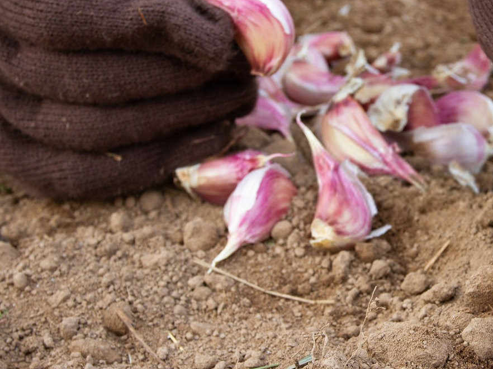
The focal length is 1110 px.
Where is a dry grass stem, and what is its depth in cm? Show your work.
Location: (263, 289)
Opposite edges: (193, 260), (331, 305)
Size in pixels = √((331 − 193)² + (305 − 260)²) = 145 px
Physical size ≈ 4.9 cm
Distance = focal length × physical size / size in pixels = 1110 × 4.9 / 145 = 37.5 cm
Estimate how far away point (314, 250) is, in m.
0.394
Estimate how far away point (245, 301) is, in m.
0.379
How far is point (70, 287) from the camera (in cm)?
38.3
